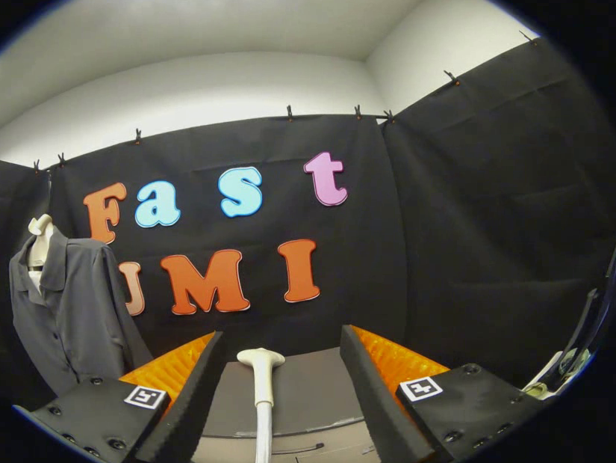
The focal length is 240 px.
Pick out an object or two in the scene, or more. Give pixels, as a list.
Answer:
- pale mannequin torso (39, 242)
- grey button-up shirt (74, 307)

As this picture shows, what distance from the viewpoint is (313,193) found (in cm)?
112.3

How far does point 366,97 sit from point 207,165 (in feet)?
4.91

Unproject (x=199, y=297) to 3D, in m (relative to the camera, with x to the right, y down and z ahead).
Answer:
(-0.488, 0.351, 0.986)

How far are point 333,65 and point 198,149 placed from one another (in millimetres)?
1570

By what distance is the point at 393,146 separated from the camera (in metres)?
1.17

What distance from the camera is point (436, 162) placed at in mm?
928

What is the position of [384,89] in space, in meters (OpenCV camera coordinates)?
(0.702, -1.370, 1.628)

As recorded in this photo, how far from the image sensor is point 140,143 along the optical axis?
3.172 feet

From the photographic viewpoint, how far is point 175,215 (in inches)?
38.74

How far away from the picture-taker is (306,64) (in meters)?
1.56

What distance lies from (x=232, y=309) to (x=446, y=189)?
1137mm

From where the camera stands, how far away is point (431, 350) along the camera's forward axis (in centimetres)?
98.3

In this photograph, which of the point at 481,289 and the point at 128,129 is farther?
the point at 128,129

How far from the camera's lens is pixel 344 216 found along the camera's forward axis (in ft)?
3.75

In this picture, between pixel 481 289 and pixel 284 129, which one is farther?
pixel 284 129

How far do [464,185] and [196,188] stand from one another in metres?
1.18

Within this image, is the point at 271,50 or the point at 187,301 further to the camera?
the point at 271,50
